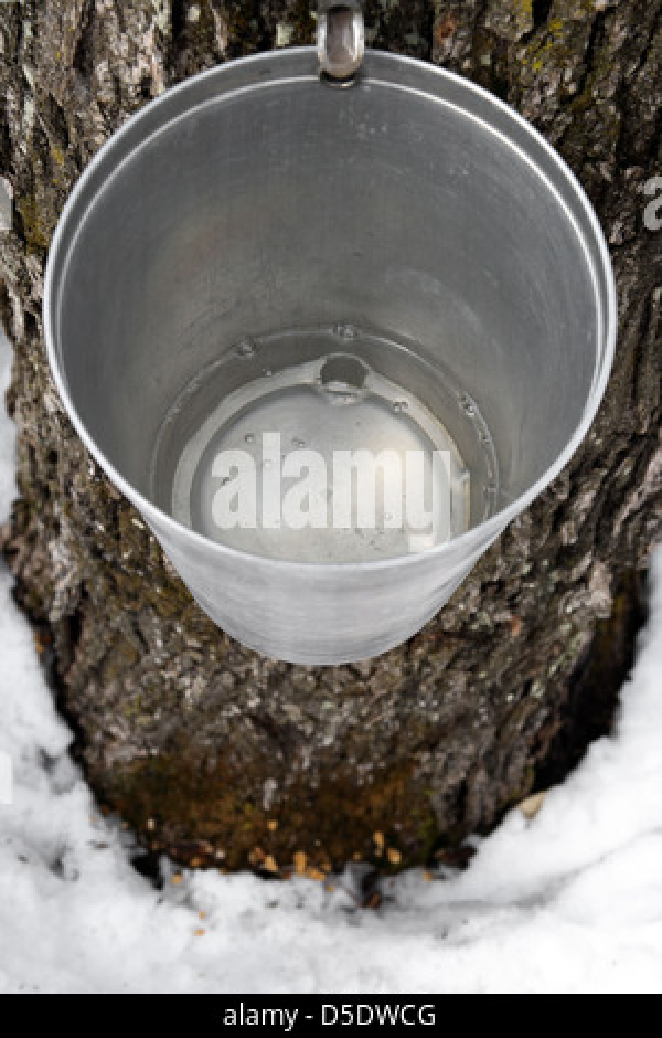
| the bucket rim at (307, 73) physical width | 25.4 centimeters |
